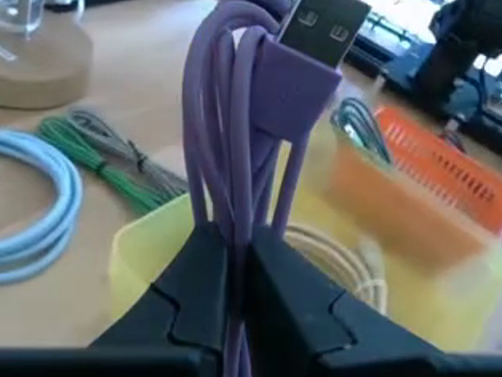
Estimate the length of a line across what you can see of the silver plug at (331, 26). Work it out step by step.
Real span ≈ 1.3 cm
Endpoints: (292, 7), (354, 37)
Span in pixels = sqrt((354 - 292)^2 + (37 - 7)^2) = 69 px
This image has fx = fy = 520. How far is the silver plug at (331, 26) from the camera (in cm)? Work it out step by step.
Depth = focal length * real span / span in pixels = 520 * 1.3 / 69 = 9.8 cm
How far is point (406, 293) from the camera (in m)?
0.417
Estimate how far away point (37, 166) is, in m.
0.416
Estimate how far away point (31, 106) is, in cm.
46.6
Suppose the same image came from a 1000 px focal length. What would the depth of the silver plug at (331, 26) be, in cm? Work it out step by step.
Depth = focal length * real span / span in pixels = 1000 * 1.3 / 69 = 18.8 cm
